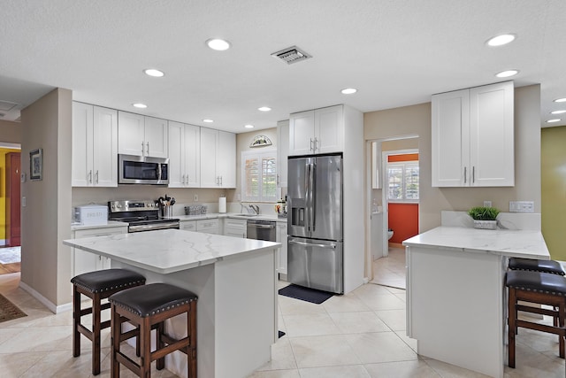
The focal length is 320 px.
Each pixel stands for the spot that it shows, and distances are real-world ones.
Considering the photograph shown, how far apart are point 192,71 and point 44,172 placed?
2276mm

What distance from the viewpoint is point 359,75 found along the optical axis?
9.95ft

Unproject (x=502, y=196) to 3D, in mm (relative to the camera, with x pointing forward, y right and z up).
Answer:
(3400, 2356, -76)

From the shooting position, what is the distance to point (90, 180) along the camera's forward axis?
404 centimetres

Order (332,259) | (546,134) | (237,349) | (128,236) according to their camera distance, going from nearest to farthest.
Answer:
(237,349), (128,236), (332,259), (546,134)

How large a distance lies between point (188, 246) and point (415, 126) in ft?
10.4

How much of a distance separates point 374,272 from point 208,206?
318 cm

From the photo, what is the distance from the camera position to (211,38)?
7.47 feet

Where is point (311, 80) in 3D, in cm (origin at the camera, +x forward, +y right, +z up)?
(315, 29, 108)

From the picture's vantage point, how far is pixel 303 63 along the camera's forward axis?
8.93 ft

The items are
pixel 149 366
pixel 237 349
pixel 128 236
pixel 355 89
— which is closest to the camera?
pixel 149 366

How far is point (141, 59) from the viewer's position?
2.66 metres

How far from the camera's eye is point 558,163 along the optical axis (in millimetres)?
5383

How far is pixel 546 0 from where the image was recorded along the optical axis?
1.82 m

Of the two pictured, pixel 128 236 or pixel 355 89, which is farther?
pixel 355 89

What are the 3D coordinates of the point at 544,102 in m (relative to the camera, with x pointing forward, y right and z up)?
(3.90, 3.21, 1.07)

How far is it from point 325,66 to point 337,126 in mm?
1346

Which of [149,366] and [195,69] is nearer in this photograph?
[149,366]

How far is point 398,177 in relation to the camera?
7.16 meters

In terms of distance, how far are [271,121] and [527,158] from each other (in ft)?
11.0

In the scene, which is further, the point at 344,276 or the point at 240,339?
the point at 344,276

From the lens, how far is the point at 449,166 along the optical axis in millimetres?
3480

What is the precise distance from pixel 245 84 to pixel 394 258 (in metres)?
4.45
